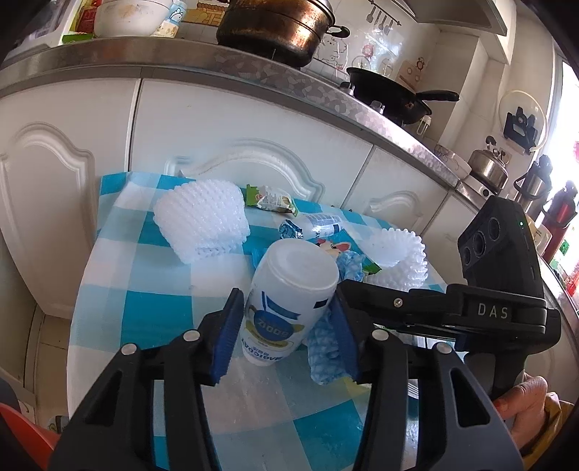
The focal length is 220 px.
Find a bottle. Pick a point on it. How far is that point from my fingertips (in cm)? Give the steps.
Where the fingertips would meet: pixel (285, 294), depth ≈ 13.1 cm
Bottle: pixel (289, 304), depth ≈ 9.8 cm
Ahead = object depth - fingertip depth = 9.8 - 13.1 = -3.3 cm
Right of the fingertips ≈ 0.2 cm
Down from the fingertips ≈ -0.4 cm
Total distance = sqrt(ahead^2 + right^2 + down^2) = sqrt((-3.3)^2 + 0.2^2 + (-0.4)^2) = 3.3 cm
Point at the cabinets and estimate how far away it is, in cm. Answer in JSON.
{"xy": [224, 130], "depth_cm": 28.8}
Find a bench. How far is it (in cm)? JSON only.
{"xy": [152, 311], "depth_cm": 14.1}
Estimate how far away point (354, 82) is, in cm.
56.3
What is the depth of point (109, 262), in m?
0.151
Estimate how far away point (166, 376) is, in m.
0.054
